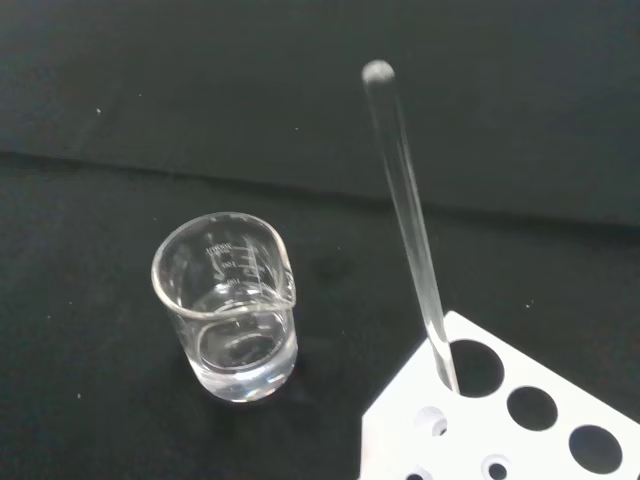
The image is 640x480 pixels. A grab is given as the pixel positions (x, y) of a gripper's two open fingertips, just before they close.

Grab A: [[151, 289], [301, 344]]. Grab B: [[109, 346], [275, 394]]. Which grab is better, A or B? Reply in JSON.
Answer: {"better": "A", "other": "slips"}

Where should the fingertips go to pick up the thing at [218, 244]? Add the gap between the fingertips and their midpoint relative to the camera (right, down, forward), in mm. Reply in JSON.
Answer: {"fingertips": [[143, 317], [307, 271]], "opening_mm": 90, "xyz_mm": [-51, 28, 329]}

